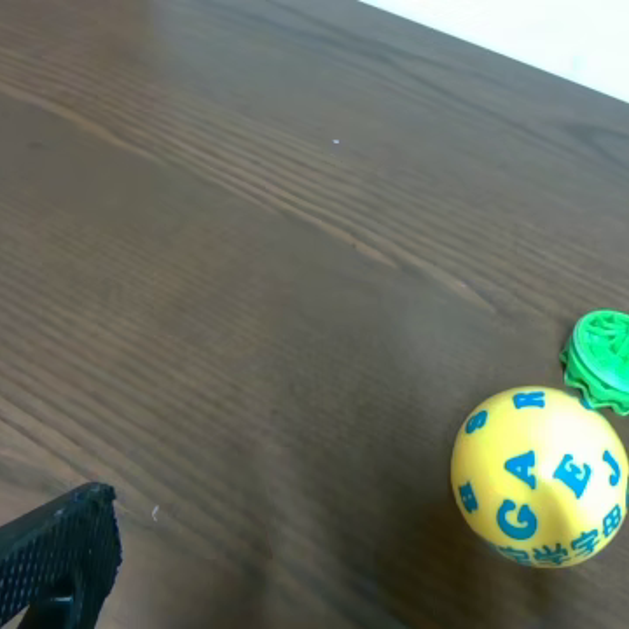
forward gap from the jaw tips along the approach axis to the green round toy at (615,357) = 171 millimeters
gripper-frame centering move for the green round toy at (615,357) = right 116 millimeters and down 69 millimeters
